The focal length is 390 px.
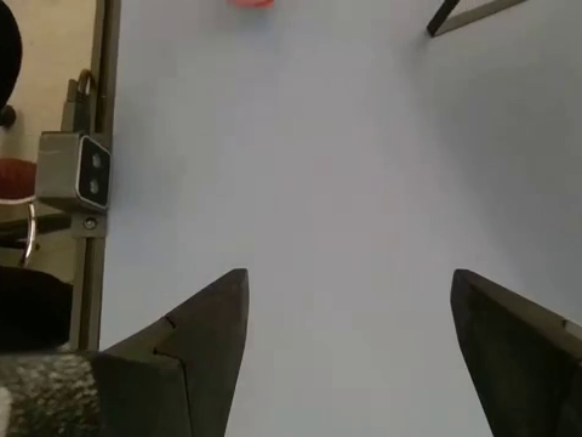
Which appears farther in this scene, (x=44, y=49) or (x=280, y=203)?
(x=44, y=49)

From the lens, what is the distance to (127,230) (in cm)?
30.1

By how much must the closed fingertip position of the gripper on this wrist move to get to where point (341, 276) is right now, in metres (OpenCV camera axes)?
(0.022, 0.026, 0.199)

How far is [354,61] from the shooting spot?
13.31 inches

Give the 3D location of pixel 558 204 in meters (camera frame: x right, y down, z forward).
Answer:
(0.238, -0.012, 0.331)

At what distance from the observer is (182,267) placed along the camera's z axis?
299mm

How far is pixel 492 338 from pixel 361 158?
0.256 meters

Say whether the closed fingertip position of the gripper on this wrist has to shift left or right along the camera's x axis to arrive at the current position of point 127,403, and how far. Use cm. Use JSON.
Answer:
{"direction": "left", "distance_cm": 3.8}

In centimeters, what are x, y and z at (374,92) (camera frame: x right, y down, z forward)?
(7.2, -10.8, 33.5)

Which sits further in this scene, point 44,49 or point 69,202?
point 44,49

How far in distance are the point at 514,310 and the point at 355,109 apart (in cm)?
27.8

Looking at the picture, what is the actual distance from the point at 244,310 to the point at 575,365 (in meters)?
0.068

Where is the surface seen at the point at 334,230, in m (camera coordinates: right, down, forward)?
(0.035, 0.009, 0.313)

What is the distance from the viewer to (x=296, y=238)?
1.015 ft

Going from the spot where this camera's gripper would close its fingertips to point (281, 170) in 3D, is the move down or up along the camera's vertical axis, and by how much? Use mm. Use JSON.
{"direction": "up", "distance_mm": 57}

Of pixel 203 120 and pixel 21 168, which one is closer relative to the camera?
pixel 203 120

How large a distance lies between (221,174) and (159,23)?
0.451ft

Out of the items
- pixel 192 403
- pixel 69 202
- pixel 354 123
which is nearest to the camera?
pixel 192 403

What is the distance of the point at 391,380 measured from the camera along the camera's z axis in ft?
0.973

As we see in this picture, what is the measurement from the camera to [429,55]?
34.5 cm

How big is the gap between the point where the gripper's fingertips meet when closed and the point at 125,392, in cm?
7.1

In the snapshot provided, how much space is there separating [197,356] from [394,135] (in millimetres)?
297

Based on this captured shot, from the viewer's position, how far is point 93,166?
274 mm

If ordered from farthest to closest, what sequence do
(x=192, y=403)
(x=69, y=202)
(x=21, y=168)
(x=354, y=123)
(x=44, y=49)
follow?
(x=44, y=49)
(x=21, y=168)
(x=354, y=123)
(x=69, y=202)
(x=192, y=403)

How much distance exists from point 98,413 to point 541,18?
18.20 inches

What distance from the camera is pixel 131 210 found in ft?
0.995

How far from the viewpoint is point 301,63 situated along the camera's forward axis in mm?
334
